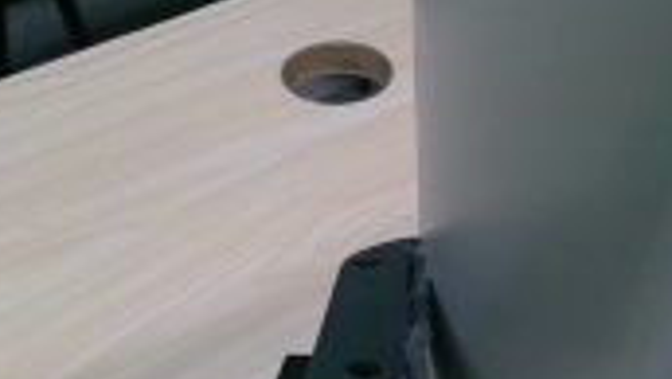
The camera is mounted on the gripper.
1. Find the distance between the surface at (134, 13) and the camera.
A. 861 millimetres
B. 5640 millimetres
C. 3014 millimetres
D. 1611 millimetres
D
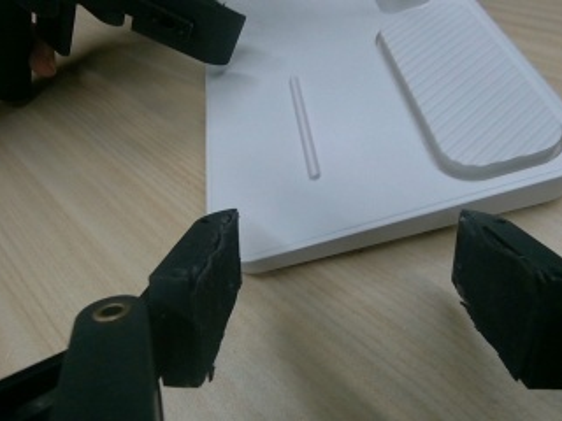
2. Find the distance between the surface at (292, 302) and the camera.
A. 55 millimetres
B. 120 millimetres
B
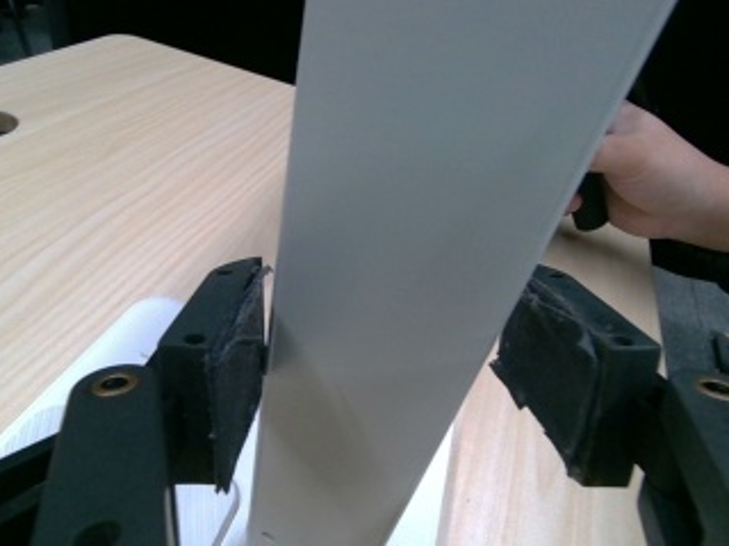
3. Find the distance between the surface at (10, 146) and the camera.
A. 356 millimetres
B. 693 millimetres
A
